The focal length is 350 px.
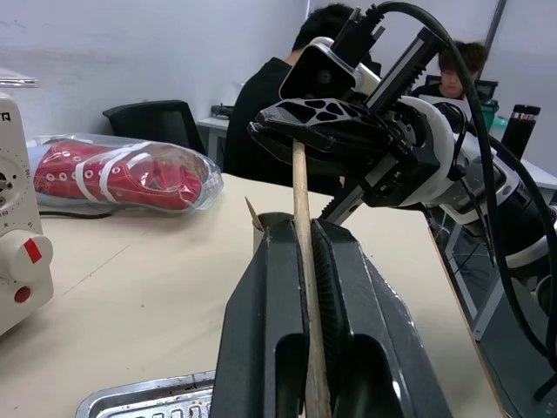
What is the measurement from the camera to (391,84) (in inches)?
7.28

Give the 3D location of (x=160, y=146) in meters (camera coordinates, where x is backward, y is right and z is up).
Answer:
(-0.545, -0.183, 0.102)

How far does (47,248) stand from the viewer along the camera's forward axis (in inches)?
10.40

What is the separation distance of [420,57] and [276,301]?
0.549ft

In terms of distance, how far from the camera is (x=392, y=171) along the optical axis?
0.19 m

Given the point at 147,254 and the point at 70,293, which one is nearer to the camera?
the point at 70,293

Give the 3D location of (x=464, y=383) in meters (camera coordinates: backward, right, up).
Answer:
(-0.309, 0.172, -0.157)

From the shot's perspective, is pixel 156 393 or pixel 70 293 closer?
pixel 156 393

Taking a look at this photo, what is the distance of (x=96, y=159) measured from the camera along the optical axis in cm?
49.4

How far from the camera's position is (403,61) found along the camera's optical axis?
0.598 ft

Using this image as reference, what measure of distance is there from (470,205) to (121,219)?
1.440 feet

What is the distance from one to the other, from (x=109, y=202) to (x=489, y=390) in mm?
516

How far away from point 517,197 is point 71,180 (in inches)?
21.03

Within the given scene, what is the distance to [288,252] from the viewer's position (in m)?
0.07

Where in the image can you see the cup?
[258, 229]

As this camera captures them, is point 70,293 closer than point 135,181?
Yes

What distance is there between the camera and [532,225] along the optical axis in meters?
0.27

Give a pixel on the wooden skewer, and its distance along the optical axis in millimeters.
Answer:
(299, 218), 98 millimeters

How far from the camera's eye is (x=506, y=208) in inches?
10.40
